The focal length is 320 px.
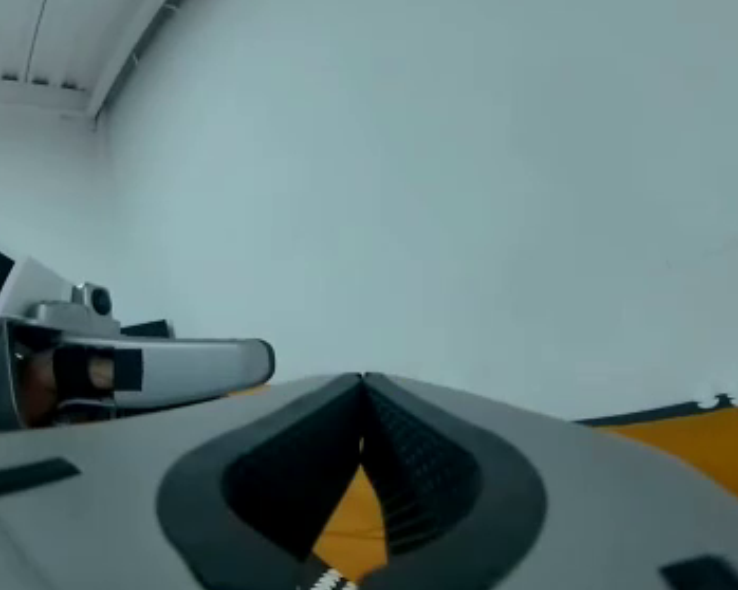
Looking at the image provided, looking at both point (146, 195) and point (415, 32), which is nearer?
point (415, 32)

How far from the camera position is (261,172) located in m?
1.014

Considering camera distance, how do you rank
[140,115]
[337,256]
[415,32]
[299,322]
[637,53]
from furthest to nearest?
[140,115] > [299,322] > [337,256] > [415,32] > [637,53]

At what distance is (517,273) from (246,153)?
98.3 centimetres

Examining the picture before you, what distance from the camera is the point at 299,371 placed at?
3.614 feet

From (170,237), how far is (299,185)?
980 millimetres

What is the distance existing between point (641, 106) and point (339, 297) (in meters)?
0.878

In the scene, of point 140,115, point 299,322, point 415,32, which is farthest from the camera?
point 140,115

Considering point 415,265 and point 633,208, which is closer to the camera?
point 633,208

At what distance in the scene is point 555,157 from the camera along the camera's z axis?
553 millimetres

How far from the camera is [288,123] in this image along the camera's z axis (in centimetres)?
90.5

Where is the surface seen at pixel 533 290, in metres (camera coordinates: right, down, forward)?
(0.353, 0.002, 0.645)

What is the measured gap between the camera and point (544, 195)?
0.585 m

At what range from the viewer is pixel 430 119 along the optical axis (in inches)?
26.46

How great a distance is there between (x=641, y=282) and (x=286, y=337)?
3.336 feet

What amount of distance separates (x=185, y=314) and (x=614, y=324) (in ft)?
5.635

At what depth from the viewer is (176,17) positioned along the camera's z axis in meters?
1.176

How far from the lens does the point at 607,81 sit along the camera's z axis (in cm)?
44.8

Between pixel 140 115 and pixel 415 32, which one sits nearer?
pixel 415 32

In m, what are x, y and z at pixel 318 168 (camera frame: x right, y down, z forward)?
(-0.153, -0.371, 0.879)

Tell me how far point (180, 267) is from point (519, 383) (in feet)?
4.966

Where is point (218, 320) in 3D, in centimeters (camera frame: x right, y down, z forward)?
(-65.1, 12.8, 134.1)

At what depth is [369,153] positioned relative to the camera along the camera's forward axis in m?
0.782
